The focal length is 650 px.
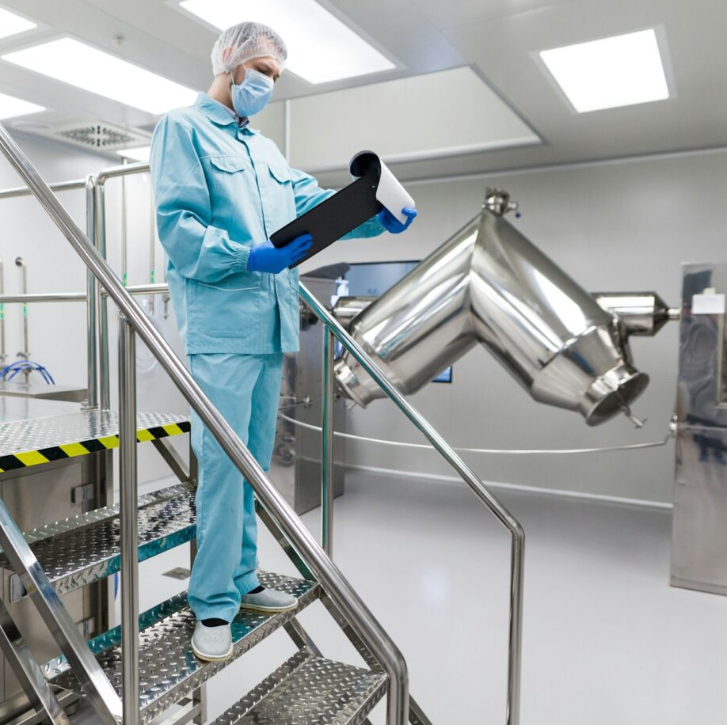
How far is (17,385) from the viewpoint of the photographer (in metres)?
3.03

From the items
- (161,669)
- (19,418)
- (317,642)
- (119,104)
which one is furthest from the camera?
(119,104)

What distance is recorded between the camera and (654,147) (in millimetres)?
4221

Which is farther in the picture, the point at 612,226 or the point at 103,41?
the point at 612,226

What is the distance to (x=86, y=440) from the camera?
1.72 metres

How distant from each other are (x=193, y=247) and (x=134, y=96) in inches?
106

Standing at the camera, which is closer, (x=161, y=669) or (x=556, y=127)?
(x=161, y=669)

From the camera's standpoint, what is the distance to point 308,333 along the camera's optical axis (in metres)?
4.33

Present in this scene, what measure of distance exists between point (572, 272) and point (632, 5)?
8.18ft

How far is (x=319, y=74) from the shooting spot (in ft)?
10.4

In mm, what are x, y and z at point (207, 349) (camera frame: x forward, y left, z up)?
(1375, 331, 28)

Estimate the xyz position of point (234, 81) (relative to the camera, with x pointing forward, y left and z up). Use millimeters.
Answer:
(1530, 305, 664)

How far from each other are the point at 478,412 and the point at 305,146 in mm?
2538

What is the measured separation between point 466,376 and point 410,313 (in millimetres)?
1724

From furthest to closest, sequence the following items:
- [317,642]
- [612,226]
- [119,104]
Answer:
1. [612,226]
2. [119,104]
3. [317,642]

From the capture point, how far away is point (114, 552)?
1.51m

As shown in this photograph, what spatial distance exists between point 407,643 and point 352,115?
12.8 feet

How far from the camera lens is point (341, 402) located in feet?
16.5

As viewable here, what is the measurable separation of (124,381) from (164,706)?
23.7 inches

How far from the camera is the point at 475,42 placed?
274 centimetres

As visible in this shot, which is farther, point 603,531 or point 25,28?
point 603,531

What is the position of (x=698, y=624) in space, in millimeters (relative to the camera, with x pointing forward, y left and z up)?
(2828, -1481, -1159)

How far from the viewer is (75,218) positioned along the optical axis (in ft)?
14.7
